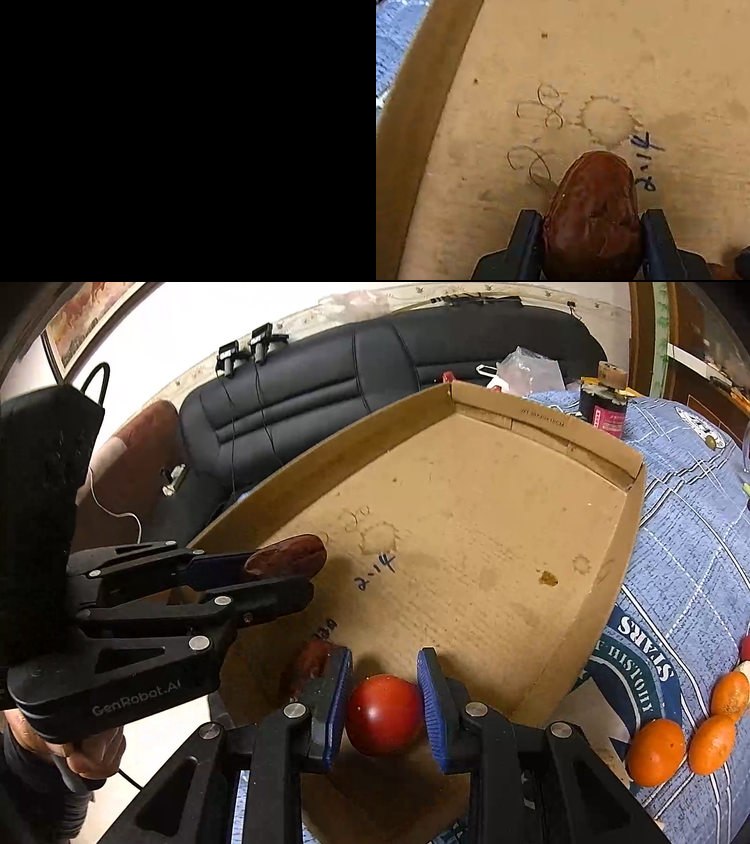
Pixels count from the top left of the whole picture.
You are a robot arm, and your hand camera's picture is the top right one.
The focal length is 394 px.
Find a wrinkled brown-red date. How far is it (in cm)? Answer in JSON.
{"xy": [593, 224], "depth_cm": 10.2}
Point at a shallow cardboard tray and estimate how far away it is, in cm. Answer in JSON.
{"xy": [457, 20], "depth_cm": 17.4}
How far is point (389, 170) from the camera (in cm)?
11.9
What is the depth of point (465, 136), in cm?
15.7
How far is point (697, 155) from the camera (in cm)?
17.0
